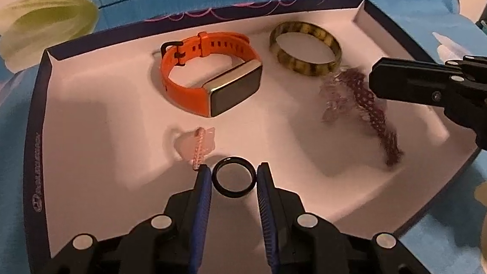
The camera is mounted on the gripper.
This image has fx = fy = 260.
> In the camera image, is the orange smartwatch up or down from the green flower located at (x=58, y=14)?
Options: up | down
down
> If you use the green flower as a reference, is the orange smartwatch on the left or the right in the photo?
Options: right | left
right
> Is the 0.1 m opening of the gripper too small for the orange smartwatch?
Options: No | Yes
No
